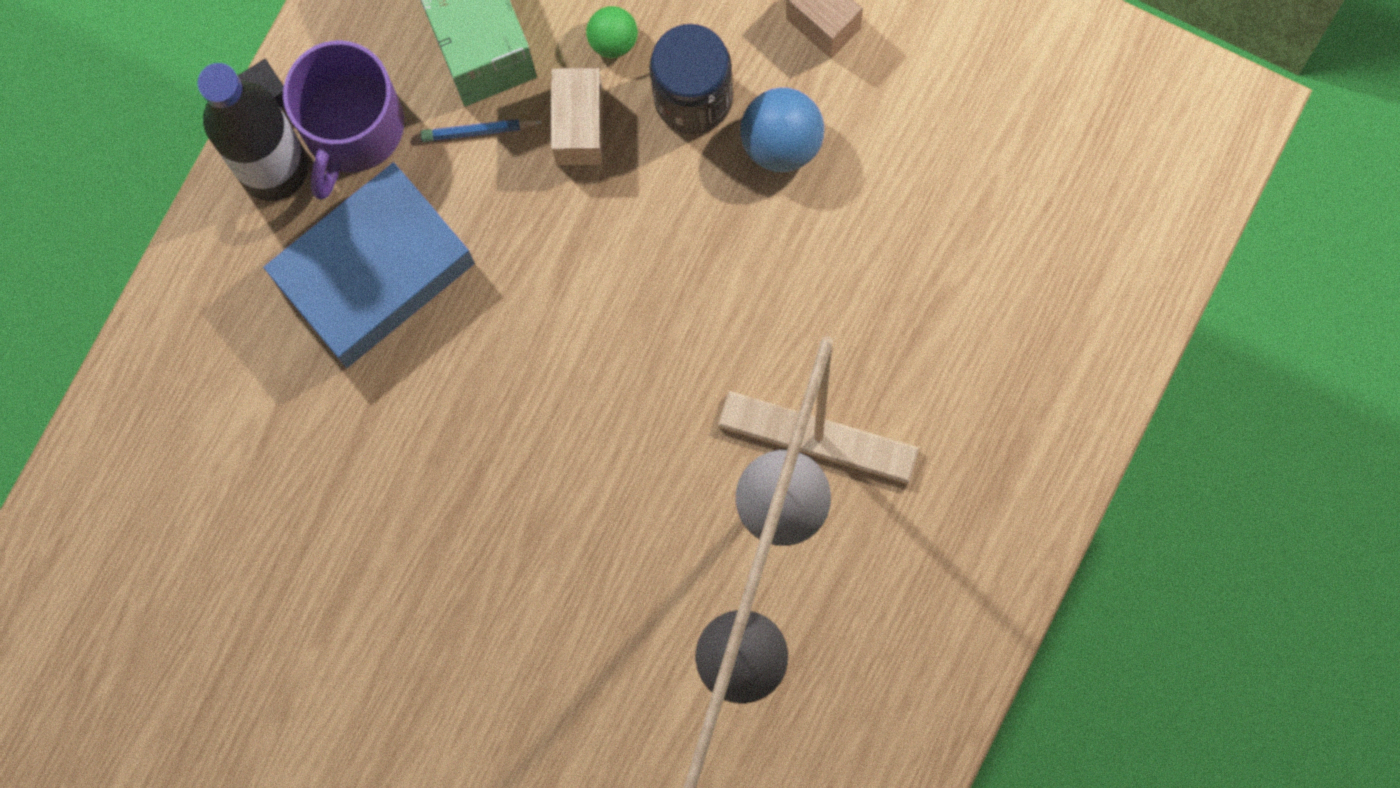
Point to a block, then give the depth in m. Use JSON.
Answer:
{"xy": [577, 116], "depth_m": 2.249}

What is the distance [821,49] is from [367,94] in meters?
0.378

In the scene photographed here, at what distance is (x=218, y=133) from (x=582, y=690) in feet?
1.709

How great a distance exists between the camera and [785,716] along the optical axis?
2203 millimetres

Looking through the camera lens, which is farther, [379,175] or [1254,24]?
[1254,24]

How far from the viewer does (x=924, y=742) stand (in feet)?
7.206

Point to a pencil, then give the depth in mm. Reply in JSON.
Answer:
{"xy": [475, 129], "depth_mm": 2292}

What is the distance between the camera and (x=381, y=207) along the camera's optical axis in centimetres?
224.3

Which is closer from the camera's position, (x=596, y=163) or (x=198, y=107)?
(x=596, y=163)

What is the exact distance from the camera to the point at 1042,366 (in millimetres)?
2251

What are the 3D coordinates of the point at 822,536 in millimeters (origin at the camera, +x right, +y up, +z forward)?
(98, -114, 2230)

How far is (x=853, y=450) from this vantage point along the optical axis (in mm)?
2230

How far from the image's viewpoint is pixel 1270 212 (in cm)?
310.5

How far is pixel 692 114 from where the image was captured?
223.6cm

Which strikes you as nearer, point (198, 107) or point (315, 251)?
point (315, 251)

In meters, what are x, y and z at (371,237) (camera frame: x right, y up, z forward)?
(-0.264, 0.126, 2.239)

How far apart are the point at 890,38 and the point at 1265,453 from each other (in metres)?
0.948

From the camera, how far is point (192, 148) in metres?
3.152

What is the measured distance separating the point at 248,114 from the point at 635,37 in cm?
34.2
